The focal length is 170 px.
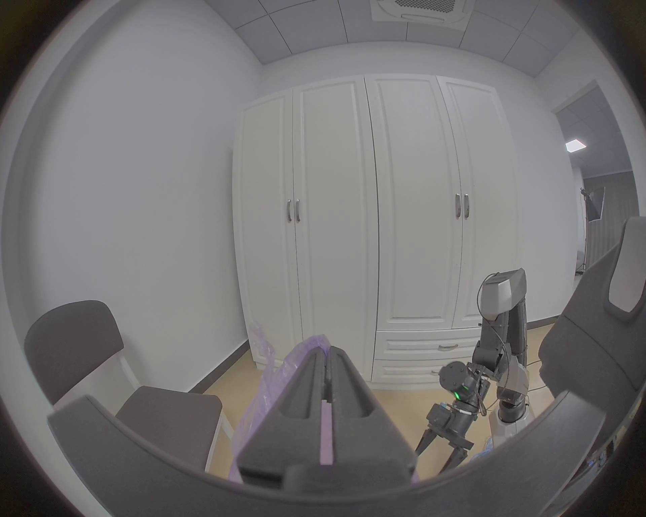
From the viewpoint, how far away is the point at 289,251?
0.88 meters

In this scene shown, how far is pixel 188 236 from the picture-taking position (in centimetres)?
83.9

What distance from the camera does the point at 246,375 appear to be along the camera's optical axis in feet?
3.37

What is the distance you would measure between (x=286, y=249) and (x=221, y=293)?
2.066 feet

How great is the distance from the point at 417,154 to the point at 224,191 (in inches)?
47.52

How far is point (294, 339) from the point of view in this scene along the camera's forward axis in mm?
954

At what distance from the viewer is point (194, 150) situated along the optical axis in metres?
0.80

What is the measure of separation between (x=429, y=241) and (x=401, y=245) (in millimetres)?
132

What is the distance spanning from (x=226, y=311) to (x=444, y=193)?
148.9 centimetres

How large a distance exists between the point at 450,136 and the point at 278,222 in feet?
3.13

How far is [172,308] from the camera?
72.9cm

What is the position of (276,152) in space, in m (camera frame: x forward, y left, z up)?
(0.817, 0.242, 0.564)

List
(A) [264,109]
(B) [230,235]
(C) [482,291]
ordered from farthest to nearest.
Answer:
(B) [230,235] > (A) [264,109] > (C) [482,291]

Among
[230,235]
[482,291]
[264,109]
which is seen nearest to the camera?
[482,291]

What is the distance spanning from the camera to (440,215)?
2.229 ft

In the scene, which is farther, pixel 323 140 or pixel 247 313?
pixel 247 313

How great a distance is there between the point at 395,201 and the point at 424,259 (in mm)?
293

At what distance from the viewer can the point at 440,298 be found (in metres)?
0.73

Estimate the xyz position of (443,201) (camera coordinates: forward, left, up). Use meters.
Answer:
(0.667, -0.544, 0.258)

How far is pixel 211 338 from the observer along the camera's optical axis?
973 millimetres

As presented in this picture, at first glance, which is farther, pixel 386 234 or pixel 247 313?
pixel 247 313

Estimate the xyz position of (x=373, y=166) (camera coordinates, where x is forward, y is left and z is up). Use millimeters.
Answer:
(719, -233, 421)

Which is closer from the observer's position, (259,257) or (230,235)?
(259,257)
